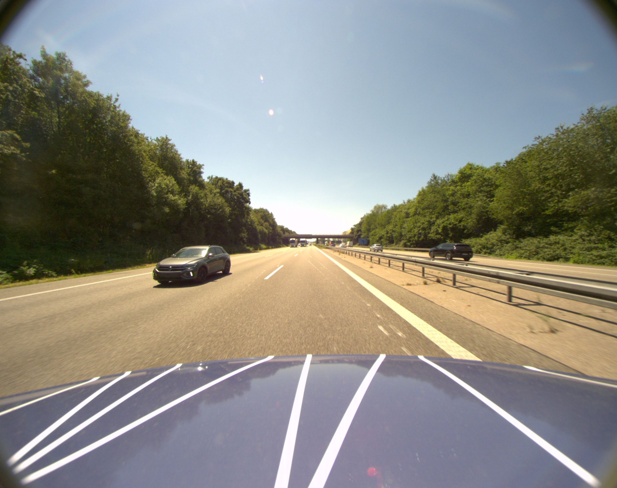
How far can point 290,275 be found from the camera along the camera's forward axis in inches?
446

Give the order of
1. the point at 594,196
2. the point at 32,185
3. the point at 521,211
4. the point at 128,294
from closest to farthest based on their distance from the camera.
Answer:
the point at 128,294
the point at 32,185
the point at 594,196
the point at 521,211

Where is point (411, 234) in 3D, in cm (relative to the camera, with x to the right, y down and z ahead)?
(2596, -308, 5515)

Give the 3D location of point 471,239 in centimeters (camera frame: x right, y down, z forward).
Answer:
(2836, -130, 3800)

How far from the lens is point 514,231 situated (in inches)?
1211

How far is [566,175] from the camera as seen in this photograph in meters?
25.9

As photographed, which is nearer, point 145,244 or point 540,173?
point 145,244

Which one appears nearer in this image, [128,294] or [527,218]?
[128,294]

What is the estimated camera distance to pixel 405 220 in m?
65.2

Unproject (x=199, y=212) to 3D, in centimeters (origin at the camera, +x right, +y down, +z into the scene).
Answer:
(-1685, -518, 3308)

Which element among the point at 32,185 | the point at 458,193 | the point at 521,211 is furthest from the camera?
the point at 458,193

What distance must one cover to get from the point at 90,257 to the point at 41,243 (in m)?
3.30

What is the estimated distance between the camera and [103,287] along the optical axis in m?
9.43

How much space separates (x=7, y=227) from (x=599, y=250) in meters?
47.1

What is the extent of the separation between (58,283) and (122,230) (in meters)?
15.2

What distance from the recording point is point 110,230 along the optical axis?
2071 centimetres

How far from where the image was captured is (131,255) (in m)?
19.6

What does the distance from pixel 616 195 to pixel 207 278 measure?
3678 cm

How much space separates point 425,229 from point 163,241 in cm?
5136

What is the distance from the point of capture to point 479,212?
37103mm

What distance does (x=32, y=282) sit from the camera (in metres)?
11.5

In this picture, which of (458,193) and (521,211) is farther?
(458,193)

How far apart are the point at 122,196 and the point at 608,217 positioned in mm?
46926
